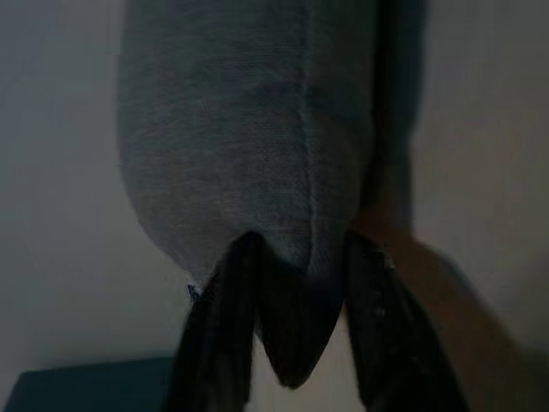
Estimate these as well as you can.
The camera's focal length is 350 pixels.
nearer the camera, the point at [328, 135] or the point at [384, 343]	point at [384, 343]
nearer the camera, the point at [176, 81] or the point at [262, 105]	point at [262, 105]
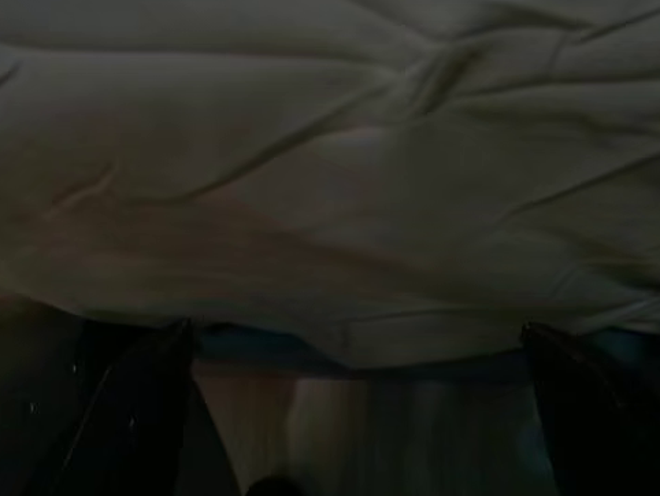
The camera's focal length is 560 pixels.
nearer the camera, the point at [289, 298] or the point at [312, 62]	point at [312, 62]
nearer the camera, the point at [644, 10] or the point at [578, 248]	point at [644, 10]
